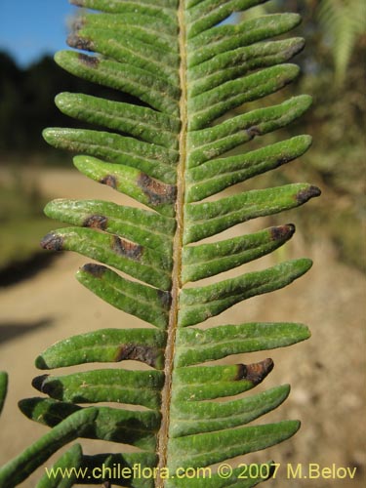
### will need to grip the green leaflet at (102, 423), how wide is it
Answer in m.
0.006 m

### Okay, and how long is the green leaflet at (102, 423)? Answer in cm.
2.5 cm

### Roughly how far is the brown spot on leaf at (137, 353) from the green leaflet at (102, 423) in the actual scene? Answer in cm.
1.4 cm

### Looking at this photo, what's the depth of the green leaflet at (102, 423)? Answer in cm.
15.0 cm

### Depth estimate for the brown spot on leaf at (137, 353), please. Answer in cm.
15.6 cm

